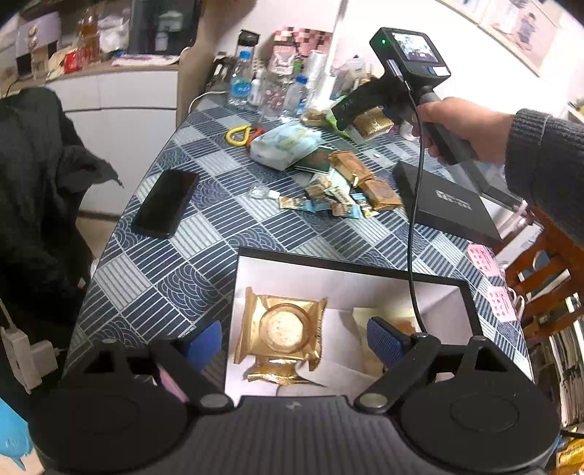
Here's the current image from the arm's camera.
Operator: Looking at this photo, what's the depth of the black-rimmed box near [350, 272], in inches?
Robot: 11.9in
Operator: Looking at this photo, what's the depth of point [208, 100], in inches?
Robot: 27.5in
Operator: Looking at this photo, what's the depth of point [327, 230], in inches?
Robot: 18.8in
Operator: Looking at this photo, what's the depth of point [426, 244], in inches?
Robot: 20.8in
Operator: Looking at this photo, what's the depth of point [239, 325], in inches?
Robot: 10.6in
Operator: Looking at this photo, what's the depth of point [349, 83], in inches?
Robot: 33.0in
